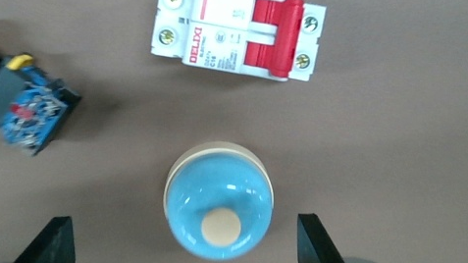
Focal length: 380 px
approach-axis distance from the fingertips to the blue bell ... 2.6 cm
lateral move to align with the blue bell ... right by 1.5 cm
